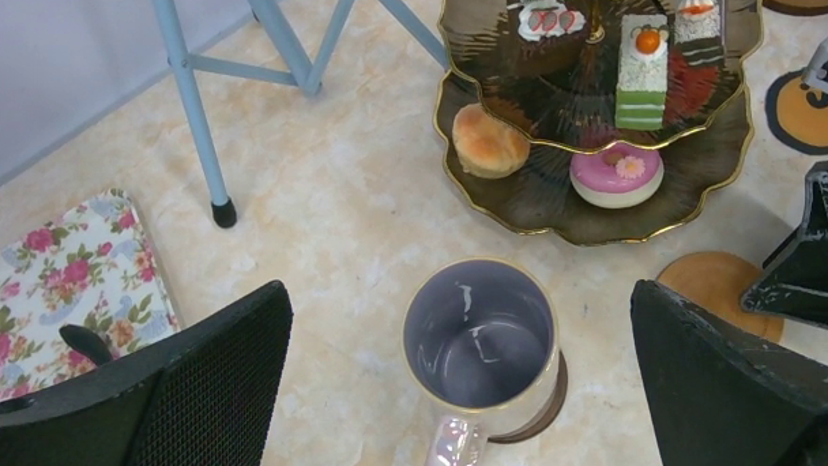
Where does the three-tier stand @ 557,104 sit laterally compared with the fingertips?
The sideways correction needed to align the end effector with the three-tier stand @ 557,104 is 6.1 centimeters right.
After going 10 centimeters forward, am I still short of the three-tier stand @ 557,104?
Yes.
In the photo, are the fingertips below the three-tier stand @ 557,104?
Yes.
